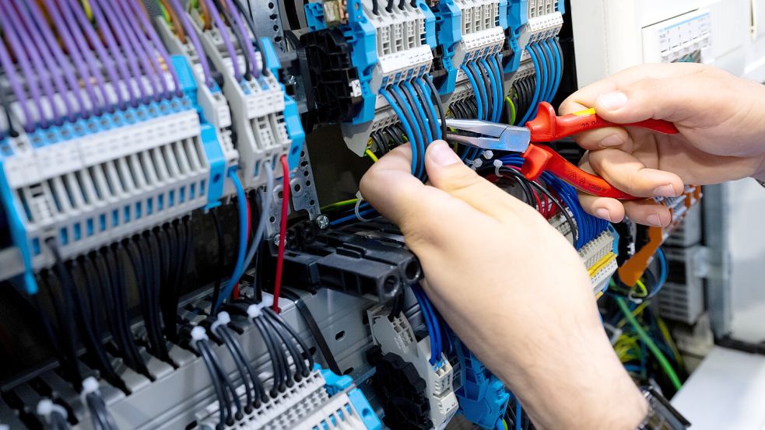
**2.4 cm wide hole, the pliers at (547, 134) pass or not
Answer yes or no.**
no

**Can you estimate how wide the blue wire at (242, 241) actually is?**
0.4 cm

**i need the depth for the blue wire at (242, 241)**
42.6 cm

